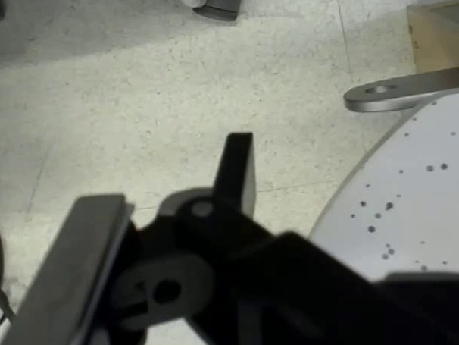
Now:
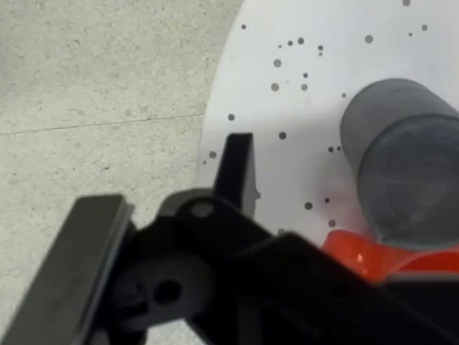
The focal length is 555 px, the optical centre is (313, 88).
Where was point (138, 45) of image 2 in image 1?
[203, 132]
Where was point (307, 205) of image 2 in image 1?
out of view
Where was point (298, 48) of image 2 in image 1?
hidden
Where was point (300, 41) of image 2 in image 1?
hidden
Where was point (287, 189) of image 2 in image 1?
out of view
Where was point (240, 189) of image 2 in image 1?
on the gripper
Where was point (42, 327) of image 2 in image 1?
on the gripper
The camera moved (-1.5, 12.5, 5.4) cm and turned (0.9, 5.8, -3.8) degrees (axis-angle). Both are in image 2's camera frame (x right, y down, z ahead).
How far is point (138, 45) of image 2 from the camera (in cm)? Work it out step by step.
Match in image 1: (203, 132)
Lens distortion: small
With the camera's turn undone = (203, 132) rotated by (-0.9, -5.8, 3.8) degrees = (140, 133)
Shift in y = 133 - 45 = 88 px
Pixels from centre = 133 - 88 = 45 px
Depth = (focal length × move down - pixels from centre × move ahead) / shift = (555 × 12.5 - 45 × 5.4) / 88 = (6937.5 - 243) / 88 = 6694.5 / 88 = 76.1 cm
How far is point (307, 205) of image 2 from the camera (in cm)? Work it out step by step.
Match in image 1: out of view, so can't triangulate
Depth by eye ≈ 22.4 cm
